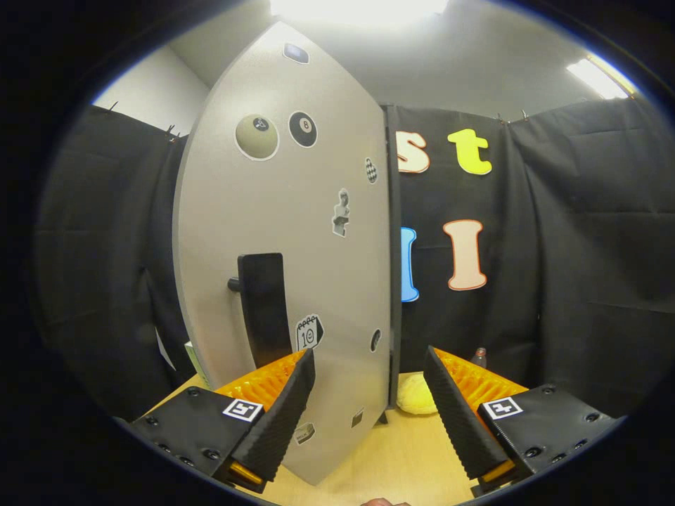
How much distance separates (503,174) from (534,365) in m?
0.943

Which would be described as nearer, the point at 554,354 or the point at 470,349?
the point at 554,354

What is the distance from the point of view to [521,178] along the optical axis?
682 millimetres

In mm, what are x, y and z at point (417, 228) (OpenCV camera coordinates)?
(287, -106, 797)

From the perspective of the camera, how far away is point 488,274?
743 millimetres

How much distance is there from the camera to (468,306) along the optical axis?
757mm

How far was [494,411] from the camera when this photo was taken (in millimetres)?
51

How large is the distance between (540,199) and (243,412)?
3.382 ft

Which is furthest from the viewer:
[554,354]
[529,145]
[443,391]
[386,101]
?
[386,101]

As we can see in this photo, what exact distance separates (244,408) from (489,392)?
0.111 m

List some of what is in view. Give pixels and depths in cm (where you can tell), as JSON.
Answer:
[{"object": "soft yellow shoe", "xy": [418, 402], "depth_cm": 49.9}, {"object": "pale wood-grain desk", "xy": [402, 456]}, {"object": "shoe cabinet door", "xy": [283, 238]}, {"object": "long black bar handle", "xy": [264, 308]}]

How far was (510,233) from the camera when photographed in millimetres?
710

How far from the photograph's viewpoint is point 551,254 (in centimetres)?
57.1

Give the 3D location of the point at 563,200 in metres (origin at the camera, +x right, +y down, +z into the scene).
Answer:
(0.801, -0.239, 0.509)

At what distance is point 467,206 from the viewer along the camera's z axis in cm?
76.4

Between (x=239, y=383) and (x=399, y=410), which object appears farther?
(x=399, y=410)

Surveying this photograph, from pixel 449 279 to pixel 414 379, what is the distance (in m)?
0.432

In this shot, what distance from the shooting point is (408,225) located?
801 millimetres
